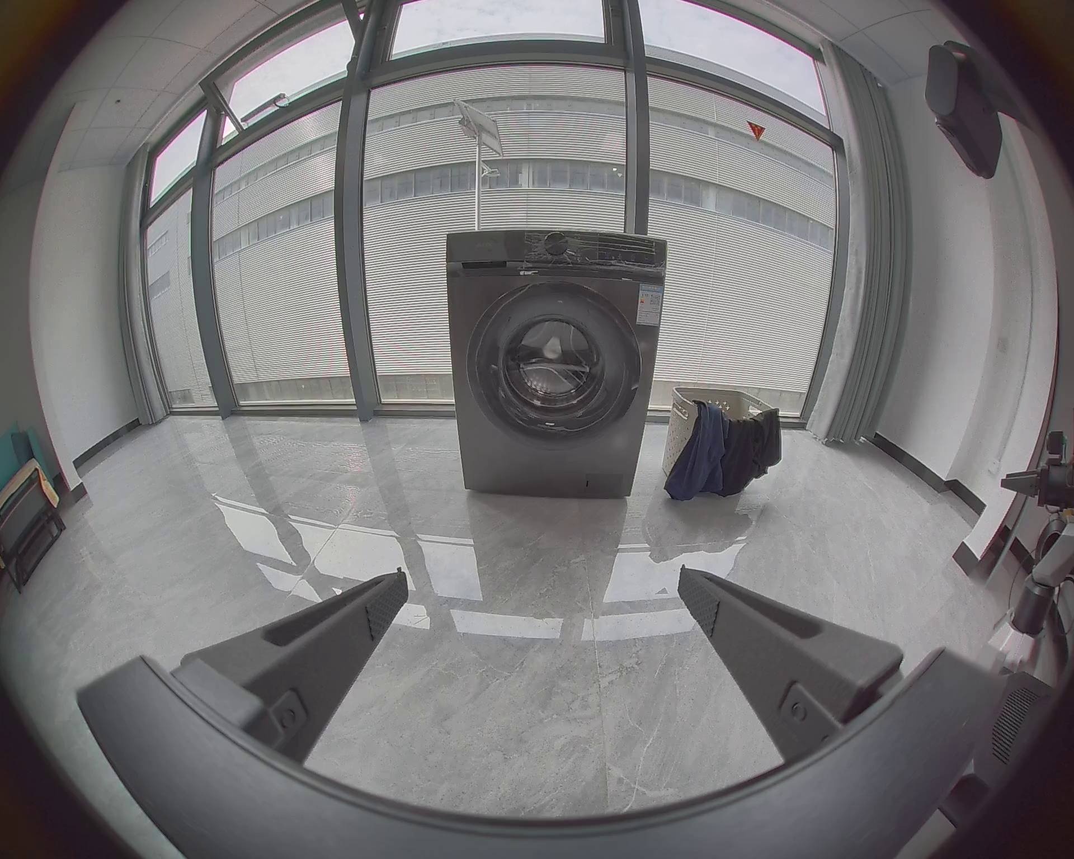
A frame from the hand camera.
> Which way should the gripper drift, right or left, to bump into the blue garment at <699, 470>?
right
> Moving sideways at a steady speed, the beige laundry basket at <736, 404> would exit the picture quickest by heading which way, right or left?
right
